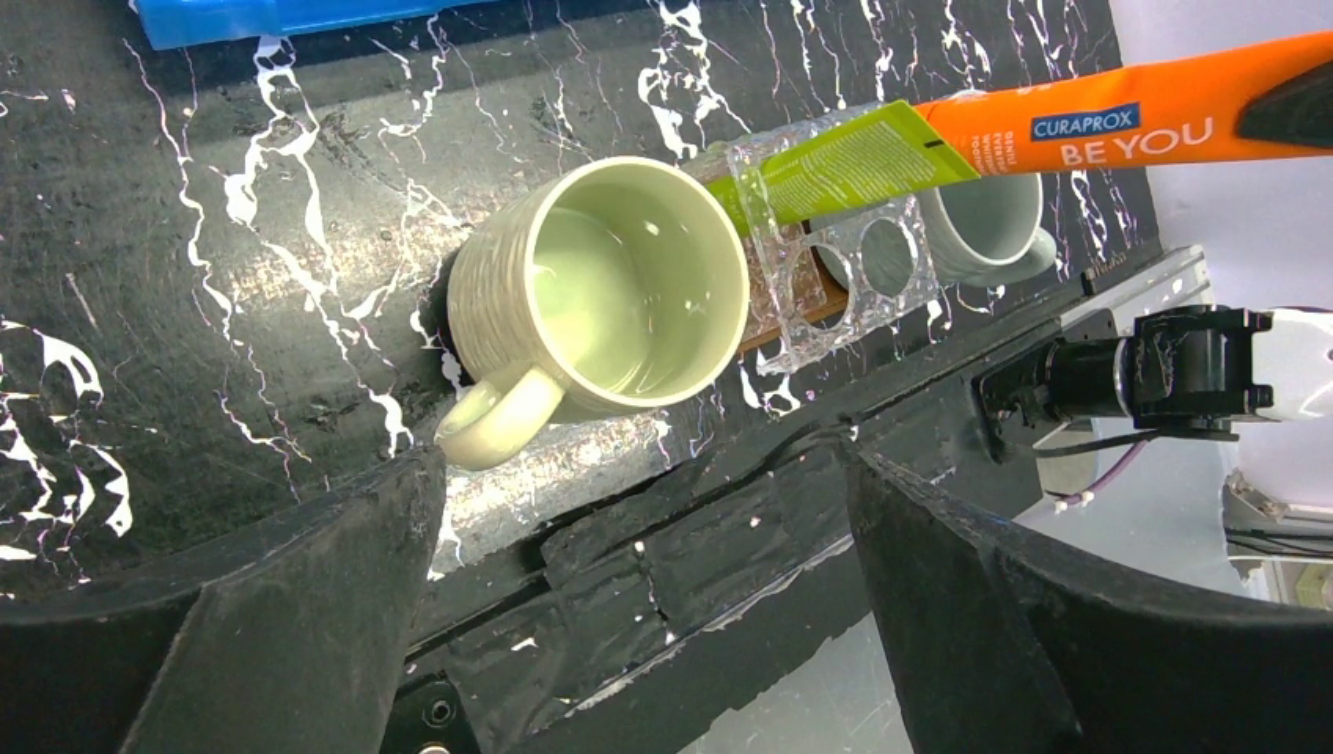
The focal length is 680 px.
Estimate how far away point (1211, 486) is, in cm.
68.7
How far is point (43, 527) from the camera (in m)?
0.246
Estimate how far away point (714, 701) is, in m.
0.383
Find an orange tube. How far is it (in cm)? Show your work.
Pixel: (1135, 117)
Edges: (1124, 68), (1141, 165)
Size in the image = sqrt((1141 - 1124)**2 + (165 - 68)**2) = 98 px
True size ~ 3.1 cm
Distance from the camera = focal length * true size / size in the image = 680 * 3.1 / 98 = 21.5 cm
